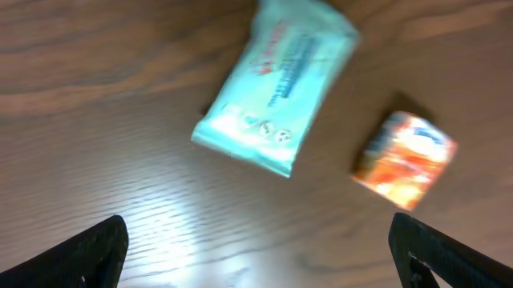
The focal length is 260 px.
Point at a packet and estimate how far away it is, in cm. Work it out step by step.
Location: (406, 156)
Endpoints: (380, 194), (430, 123)
Apparent size = √((430 - 380)² + (194 - 123)²) = 87 px
Actual size ≈ 7.3 cm
Depth = focal length · actual size / apparent size = 260 · 7.3 / 87 = 21.8 cm
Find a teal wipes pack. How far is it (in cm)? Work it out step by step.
Location: (255, 124)
Endpoints: (239, 62), (320, 102)
Apparent size = √((320 - 239)² + (102 - 62)²) = 90 px
Actual size ≈ 7.0 cm
Depth = focal length · actual size / apparent size = 260 · 7.0 / 90 = 20.2 cm
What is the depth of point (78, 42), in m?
0.191
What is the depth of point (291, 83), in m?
0.194
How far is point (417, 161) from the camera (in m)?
0.222
